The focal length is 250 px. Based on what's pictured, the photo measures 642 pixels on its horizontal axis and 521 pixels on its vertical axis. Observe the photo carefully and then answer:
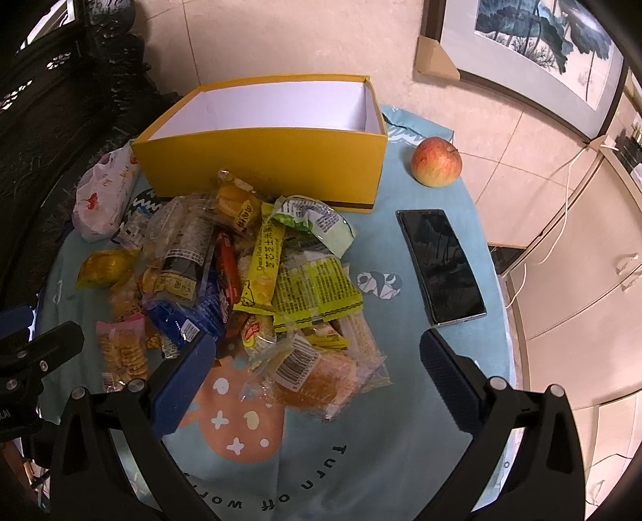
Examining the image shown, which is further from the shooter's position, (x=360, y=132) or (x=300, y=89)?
(x=300, y=89)

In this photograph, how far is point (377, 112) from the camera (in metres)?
0.254

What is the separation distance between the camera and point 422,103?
17.26 inches

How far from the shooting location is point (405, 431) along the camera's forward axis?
18.1cm

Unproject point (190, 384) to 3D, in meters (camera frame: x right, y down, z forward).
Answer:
(-0.050, 0.048, 0.080)

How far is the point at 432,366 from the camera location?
0.093m

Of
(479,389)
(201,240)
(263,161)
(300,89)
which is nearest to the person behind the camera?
(479,389)

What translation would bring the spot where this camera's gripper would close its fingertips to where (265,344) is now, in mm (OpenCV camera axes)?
(-44, 30, 61)

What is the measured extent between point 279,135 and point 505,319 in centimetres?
33.1

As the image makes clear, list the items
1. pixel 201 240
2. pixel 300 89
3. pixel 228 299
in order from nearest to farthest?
pixel 228 299
pixel 201 240
pixel 300 89

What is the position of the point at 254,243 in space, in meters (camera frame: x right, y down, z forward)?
(-0.064, -0.019, 0.241)

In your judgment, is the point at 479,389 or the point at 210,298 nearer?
the point at 479,389

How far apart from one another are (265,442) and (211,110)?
1.786 ft

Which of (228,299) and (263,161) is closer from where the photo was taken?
(228,299)

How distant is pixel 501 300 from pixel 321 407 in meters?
0.249

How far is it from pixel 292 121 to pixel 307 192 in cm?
22.4

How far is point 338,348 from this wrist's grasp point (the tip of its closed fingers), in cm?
8.0

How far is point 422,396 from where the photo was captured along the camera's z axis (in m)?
0.198

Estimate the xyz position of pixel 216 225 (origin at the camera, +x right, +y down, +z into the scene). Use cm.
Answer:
(-10.6, -3.9, 23.9)

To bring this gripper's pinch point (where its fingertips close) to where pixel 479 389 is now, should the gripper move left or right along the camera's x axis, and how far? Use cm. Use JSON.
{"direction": "right", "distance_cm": 5.2}

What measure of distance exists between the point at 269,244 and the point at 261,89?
0.332 metres

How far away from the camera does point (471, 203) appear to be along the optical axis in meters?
0.326

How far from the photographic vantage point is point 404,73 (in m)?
0.382

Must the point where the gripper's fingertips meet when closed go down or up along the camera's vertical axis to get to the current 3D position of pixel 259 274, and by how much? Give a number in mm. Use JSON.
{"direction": "up", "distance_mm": 27}

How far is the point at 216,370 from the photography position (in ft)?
0.705

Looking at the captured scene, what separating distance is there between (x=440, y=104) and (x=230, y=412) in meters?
0.665

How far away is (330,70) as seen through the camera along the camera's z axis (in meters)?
0.398
